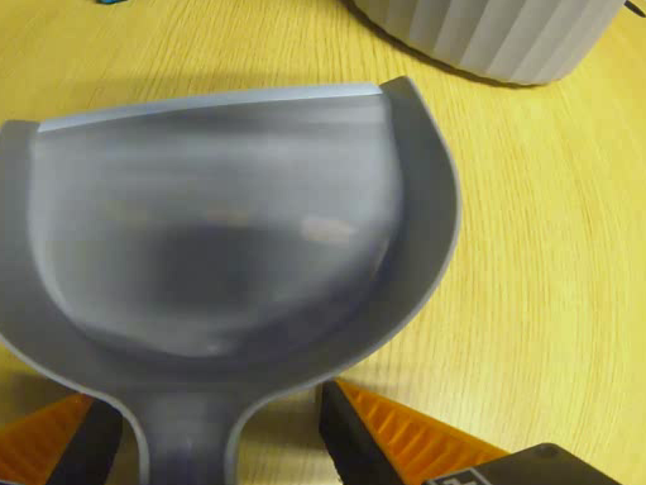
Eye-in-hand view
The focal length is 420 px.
Which object, point (508, 57) or point (172, 107), has more distance to the camera? Tell me briefly.
The farther one is point (508, 57).

I need to know which is nearer the camera, point (516, 209) or point (176, 303). Tell me briefly.
Point (176, 303), I think.

Find the distance between point (247, 227) and the camera. Tell me briefly.
Around 162 millimetres.

Which has the lower depth value, point (80, 110) or point (228, 23)? Tell me briefly.
Closer: point (80, 110)

